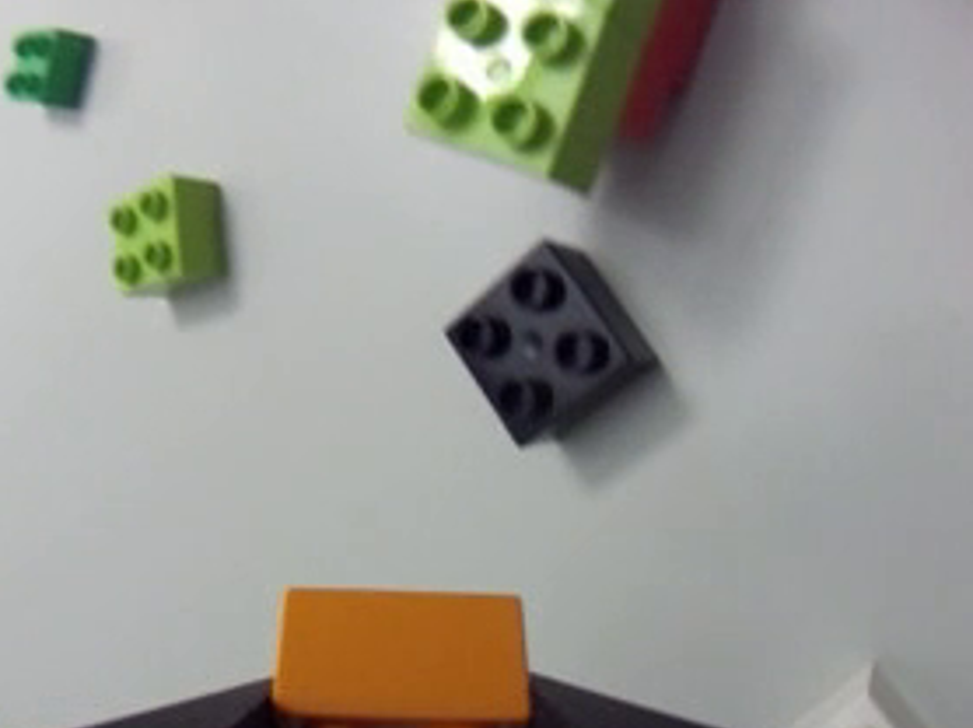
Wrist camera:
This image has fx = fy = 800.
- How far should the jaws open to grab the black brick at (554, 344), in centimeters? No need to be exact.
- Just about 3 cm.
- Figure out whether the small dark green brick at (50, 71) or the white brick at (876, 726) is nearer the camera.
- The closer one is the white brick.
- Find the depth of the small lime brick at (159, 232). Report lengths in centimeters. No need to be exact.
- The camera is 22 cm from the small lime brick at (159, 232).
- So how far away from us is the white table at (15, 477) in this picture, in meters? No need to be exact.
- Roughly 0.33 m.
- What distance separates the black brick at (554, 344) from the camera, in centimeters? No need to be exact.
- Its depth is about 15 cm.
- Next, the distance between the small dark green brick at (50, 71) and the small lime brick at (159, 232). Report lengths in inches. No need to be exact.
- I get 4 in.
